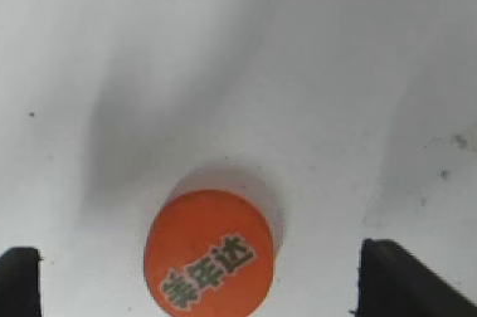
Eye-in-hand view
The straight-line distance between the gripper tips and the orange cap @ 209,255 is 0.3in.
